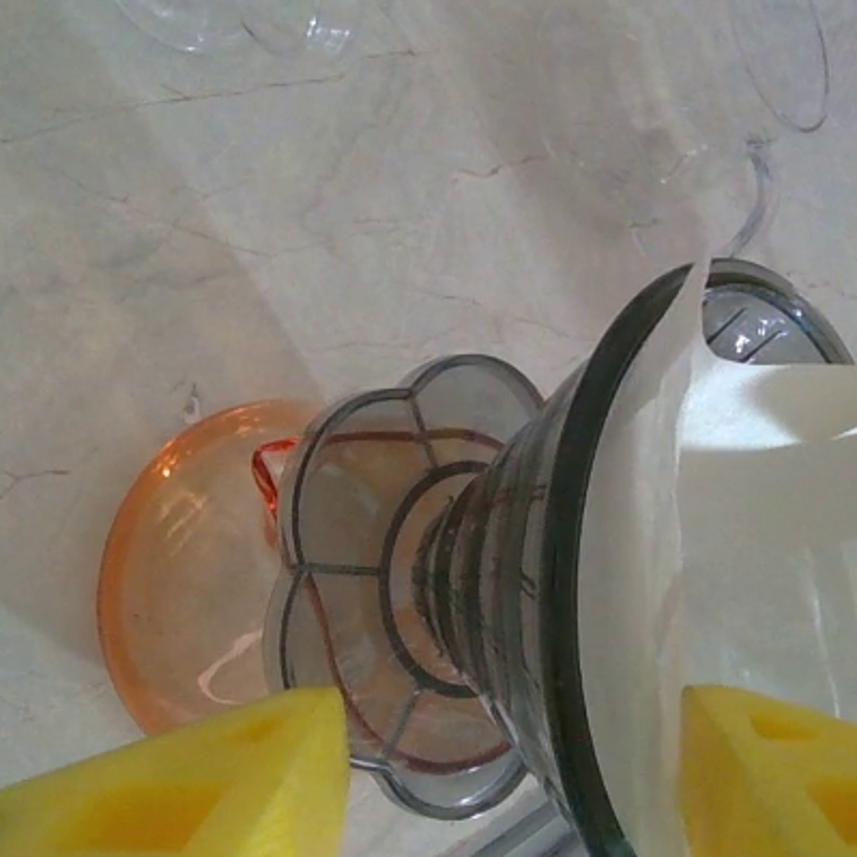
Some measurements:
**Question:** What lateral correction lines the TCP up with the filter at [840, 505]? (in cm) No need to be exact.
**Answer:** About 5 cm right.

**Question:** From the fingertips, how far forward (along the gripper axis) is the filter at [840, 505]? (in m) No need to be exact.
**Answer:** Around 0.03 m forward.

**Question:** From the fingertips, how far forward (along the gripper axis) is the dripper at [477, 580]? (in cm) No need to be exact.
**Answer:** 4 cm in the pointing direction.

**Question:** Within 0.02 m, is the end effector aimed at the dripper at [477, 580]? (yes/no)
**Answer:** yes

